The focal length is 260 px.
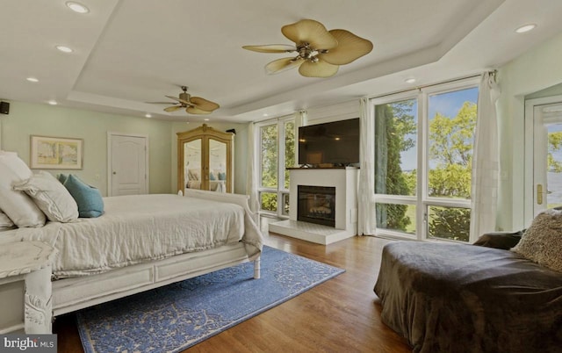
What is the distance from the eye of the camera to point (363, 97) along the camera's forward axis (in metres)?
4.55

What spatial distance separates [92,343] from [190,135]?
5.07 m

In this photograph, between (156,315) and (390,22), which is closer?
(156,315)

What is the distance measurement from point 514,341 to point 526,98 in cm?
318

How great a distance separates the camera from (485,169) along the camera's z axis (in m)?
3.32

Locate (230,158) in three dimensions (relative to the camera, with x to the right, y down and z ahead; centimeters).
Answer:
(-126, -45, 650)

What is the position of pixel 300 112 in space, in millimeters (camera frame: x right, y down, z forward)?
(419, -1349, 5539)

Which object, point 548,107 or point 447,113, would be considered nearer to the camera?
point 548,107

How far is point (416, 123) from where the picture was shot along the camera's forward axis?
423 centimetres

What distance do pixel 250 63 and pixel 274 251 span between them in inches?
104

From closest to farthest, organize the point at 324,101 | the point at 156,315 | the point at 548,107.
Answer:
the point at 156,315, the point at 548,107, the point at 324,101

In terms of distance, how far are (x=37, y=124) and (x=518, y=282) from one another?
7.05m

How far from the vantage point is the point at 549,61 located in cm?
261

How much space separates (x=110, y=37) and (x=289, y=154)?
4.04 metres

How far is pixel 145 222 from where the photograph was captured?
2.06 metres

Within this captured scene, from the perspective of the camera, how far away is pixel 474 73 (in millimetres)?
3459

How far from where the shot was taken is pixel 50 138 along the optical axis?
5051 mm

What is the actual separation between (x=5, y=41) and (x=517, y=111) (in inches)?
220

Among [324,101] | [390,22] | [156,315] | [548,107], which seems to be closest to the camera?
[156,315]

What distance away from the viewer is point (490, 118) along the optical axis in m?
3.29

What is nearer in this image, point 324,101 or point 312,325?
point 312,325

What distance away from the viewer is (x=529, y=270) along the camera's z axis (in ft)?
5.12

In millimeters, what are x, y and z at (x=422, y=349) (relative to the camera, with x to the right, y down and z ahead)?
(828, 1013, 1526)
